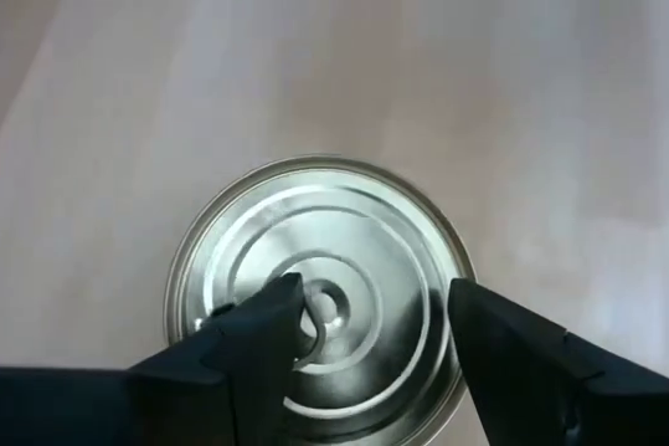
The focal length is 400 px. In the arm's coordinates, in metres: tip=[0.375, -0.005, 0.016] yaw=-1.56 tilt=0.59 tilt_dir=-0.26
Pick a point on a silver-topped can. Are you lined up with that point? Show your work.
Silver-topped can: pixel (320, 297)
Spot straight below the gripper: (370, 298)
Error right in the picture ≈ -0.013 m
Error up in the picture ≈ 0.000 m
Picture right, in the arm's axes = (cos(yaw), sin(yaw)) = (cos(-1.56), sin(-1.56)) = (0.011, -1.000)
Picture up, in the arm's axes = (-sin(yaw), cos(yaw)) = (1.000, 0.011)
Move = error right × picture right + error up × picture up = -0.013 × (0.011, -1.000) + 0.000 × (1.000, 0.011) = (0.000, 0.013) m
New position = tip + move = (0.375, -0.005) + (0.000, 0.013) = (0.375, 0.008) m
Distance to move = √(0.000² + 0.013²) = 0.013 m
Lined up (within 0.02 m)? 0.013 < 0.02, so yes
